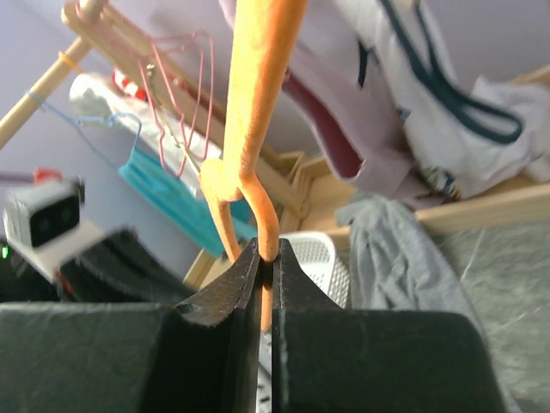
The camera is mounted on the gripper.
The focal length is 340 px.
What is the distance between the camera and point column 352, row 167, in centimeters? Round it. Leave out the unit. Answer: 36
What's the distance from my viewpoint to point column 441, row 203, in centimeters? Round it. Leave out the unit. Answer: 52
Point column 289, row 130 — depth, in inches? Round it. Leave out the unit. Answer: 36
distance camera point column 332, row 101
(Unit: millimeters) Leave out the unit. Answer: 341
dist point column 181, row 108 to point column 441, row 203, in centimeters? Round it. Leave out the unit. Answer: 46
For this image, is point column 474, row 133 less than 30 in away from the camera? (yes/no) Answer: Yes
